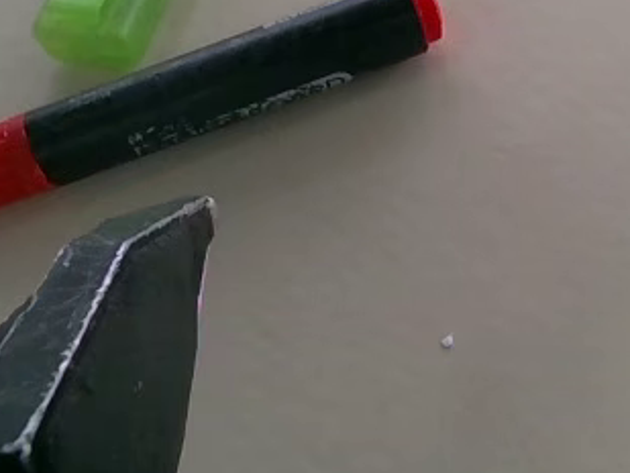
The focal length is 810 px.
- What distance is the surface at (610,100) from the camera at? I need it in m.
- 0.169 m
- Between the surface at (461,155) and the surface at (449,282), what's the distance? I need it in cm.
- 2.9 cm
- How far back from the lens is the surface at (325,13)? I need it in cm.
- 17.6 cm
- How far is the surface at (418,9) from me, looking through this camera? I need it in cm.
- 17.3 cm
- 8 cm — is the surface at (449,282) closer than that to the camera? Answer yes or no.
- no
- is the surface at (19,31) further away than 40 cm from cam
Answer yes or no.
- no
